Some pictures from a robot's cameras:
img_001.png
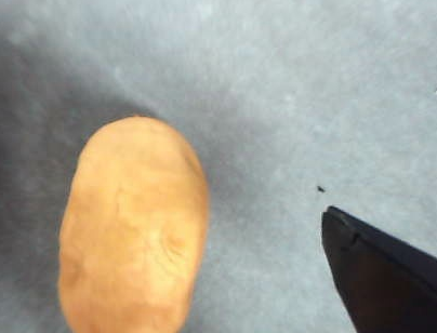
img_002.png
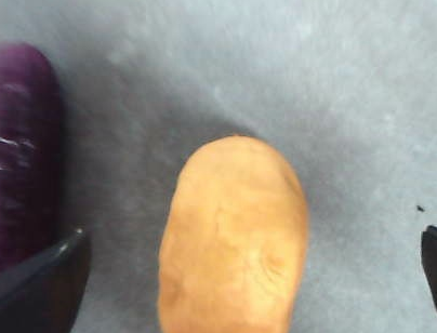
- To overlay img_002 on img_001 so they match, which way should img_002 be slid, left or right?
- Left.
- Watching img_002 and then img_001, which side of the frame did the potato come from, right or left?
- Right.
